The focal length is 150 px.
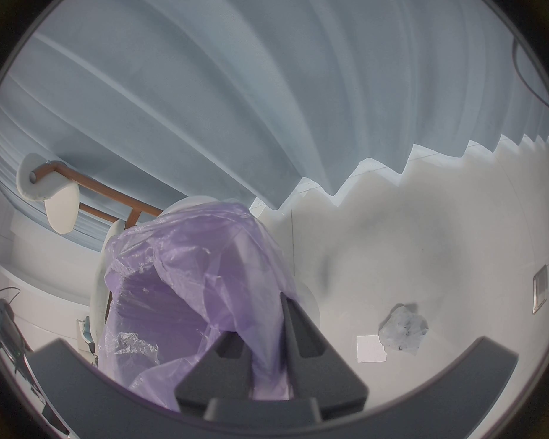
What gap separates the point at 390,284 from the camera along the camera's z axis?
0.301 m

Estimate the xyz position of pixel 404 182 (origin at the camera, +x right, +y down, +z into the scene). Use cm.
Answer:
(37.5, -10.7, 35.7)

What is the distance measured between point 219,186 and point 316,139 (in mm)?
336

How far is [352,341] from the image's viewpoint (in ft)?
0.948

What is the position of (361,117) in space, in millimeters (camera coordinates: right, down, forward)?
(199, -231, 283)

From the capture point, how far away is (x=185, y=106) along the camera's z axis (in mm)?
215

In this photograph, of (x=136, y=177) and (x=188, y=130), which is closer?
(x=188, y=130)

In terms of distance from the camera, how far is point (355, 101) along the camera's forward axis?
0.247 m

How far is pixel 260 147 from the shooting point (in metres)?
0.351

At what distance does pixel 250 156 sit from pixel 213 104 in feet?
0.485

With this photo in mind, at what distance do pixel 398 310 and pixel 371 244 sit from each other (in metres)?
0.179

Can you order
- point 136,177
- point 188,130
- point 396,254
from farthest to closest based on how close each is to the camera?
point 136,177 > point 396,254 > point 188,130

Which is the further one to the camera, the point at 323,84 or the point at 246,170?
the point at 246,170

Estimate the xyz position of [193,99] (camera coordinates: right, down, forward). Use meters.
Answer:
(-0.145, -0.217, 0.213)

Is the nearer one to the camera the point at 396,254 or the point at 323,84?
the point at 323,84

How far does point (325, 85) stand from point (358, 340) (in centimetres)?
53.7

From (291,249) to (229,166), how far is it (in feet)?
1.022

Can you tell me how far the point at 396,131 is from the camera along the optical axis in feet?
0.917

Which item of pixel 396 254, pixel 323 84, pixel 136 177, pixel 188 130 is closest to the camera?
pixel 323 84

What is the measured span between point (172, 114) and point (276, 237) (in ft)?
1.513

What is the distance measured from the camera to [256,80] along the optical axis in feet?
0.753

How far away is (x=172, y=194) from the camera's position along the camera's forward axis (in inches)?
19.39

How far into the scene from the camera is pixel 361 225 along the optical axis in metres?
0.397
